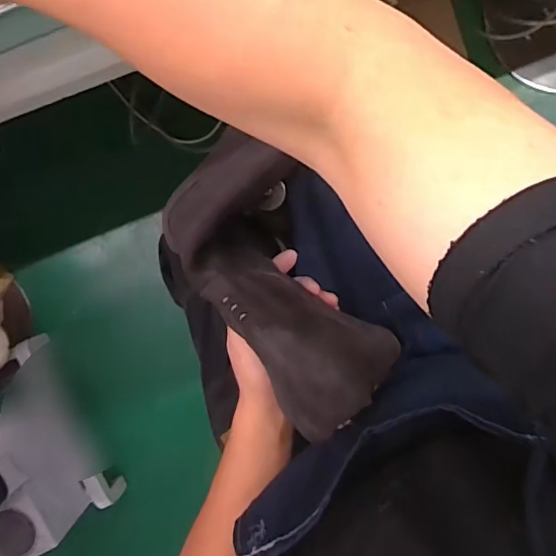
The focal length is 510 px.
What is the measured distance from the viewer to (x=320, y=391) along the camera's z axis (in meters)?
0.34

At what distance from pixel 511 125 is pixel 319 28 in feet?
0.28

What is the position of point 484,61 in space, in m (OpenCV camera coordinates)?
(0.435, -0.456, 1.066)

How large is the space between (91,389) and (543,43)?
1220 mm

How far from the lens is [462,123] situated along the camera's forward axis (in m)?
0.19

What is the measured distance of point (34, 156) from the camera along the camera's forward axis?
3.794 ft

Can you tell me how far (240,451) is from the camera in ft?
1.46

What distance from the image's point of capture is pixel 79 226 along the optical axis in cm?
126.7

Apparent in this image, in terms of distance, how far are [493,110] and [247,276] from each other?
0.24 metres

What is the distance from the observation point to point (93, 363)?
1.18 metres

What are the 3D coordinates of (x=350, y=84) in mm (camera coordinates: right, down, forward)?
(30, -79, 206)

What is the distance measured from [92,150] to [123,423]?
65.8cm

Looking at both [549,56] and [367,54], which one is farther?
[549,56]

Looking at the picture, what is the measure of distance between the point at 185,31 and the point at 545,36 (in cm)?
104.0

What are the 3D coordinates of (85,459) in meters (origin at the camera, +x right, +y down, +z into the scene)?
(-0.429, 0.405, 1.130)

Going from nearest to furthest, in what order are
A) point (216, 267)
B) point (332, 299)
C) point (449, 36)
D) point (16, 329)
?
point (216, 267) < point (332, 299) < point (449, 36) < point (16, 329)

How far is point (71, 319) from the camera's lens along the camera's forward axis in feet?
3.78

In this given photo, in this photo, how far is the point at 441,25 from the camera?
3.276 ft

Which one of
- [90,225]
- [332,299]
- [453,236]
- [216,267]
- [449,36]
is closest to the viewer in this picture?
[453,236]

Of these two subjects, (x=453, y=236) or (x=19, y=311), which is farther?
(x=19, y=311)

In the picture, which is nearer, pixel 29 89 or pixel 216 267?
pixel 216 267

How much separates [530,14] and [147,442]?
4.079 feet

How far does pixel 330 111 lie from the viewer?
8.62 inches
